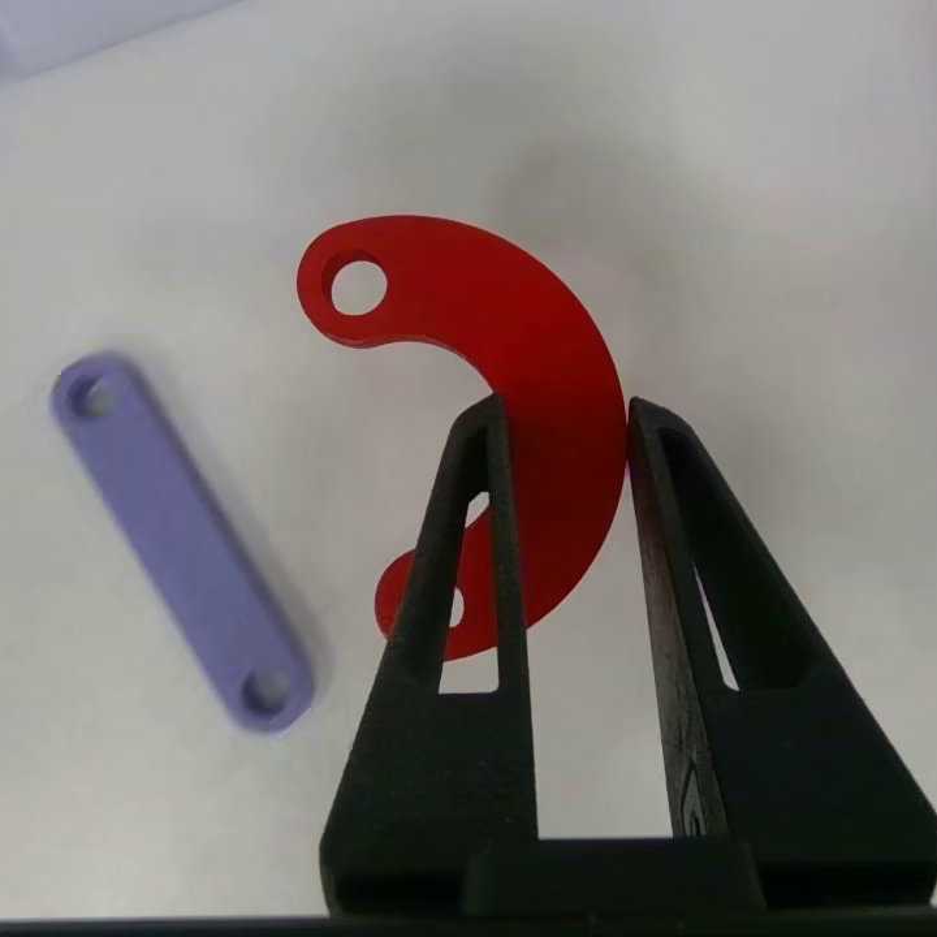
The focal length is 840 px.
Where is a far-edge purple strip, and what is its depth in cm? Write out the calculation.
Position in the image: (181, 547)
Endpoints: (76, 362), (292, 723)
Size in the image = sqrt((292 - 76)**2 + (723 - 362)**2) = 421 px
True size ~ 9.0 cm
Depth = focal length * true size / size in the image = 840 * 9.0 / 421 = 18.0 cm
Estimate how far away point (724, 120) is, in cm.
17.6
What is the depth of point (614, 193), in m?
0.177
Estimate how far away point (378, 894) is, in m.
0.065
